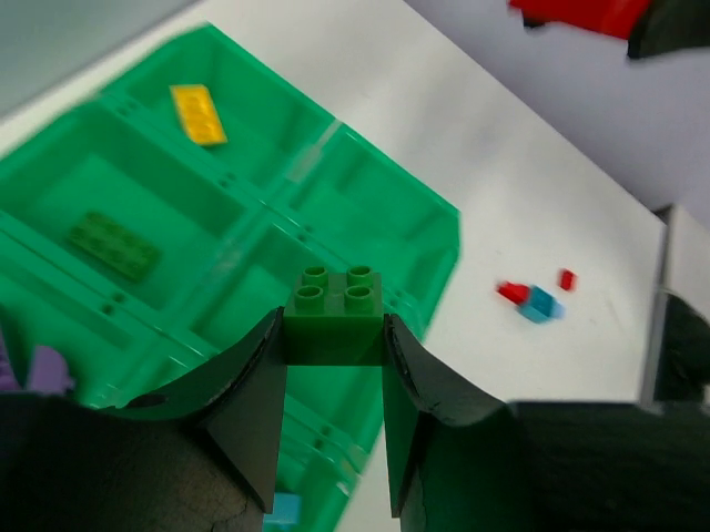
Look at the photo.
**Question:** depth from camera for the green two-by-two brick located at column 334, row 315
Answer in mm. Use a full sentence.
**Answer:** Seen from the camera, the green two-by-two brick located at column 334, row 315 lies at a depth of 132 mm.

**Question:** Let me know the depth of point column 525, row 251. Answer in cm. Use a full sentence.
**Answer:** Point column 525, row 251 sits 54.4 cm from the camera.

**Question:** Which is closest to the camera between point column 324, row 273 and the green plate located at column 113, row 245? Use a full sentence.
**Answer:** Between point column 324, row 273 and the green plate located at column 113, row 245, the lens is nearest to point column 324, row 273.

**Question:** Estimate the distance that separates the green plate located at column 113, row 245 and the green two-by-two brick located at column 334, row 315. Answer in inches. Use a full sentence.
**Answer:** Measured in 3D, the distance from the green plate located at column 113, row 245 to the green two-by-two brick located at column 334, row 315 is 11.2 in.

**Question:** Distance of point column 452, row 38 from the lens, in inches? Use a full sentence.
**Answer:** The z-distance from the camera to point column 452, row 38 is 26.5 in.

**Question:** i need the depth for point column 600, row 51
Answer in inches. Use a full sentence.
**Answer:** From the viewpoint of this photo, point column 600, row 51 is 23.7 in away.

